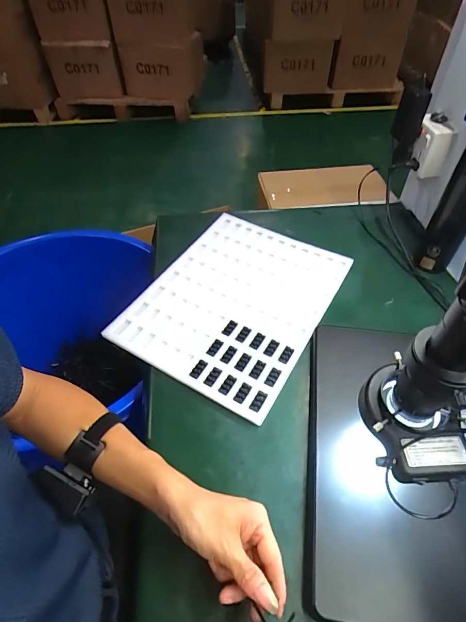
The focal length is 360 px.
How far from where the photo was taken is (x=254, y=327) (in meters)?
0.604

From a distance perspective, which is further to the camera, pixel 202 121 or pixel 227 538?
pixel 202 121

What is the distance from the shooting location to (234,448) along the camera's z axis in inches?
19.36

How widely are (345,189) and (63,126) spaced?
77.96 inches

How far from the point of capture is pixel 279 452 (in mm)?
486

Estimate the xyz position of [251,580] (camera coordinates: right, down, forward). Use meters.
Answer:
(0.017, 0.255, 0.344)

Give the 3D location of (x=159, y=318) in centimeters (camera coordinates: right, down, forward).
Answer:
(-12.6, 1.3, 62.4)

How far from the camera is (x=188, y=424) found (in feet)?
1.724

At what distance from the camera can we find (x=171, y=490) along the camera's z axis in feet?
1.229

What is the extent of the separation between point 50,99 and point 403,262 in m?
2.442

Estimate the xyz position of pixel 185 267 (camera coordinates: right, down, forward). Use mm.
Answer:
(-90, -83, 696)

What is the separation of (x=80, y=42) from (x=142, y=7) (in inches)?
19.01

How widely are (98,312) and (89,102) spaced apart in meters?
2.034

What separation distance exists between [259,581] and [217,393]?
0.766 feet

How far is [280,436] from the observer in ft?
1.642

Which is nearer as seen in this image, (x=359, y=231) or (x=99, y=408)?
(x=99, y=408)

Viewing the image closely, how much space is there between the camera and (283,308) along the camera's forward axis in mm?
634

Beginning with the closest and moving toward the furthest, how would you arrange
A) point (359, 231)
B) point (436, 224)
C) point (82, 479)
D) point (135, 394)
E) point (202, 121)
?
1. point (82, 479)
2. point (135, 394)
3. point (436, 224)
4. point (359, 231)
5. point (202, 121)

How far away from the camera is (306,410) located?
52.3 cm

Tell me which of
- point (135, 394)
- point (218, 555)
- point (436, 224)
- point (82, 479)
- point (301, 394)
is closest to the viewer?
point (218, 555)

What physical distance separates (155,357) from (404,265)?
1.654 feet

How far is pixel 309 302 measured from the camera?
2.084 ft

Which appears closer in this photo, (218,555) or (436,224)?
(218,555)
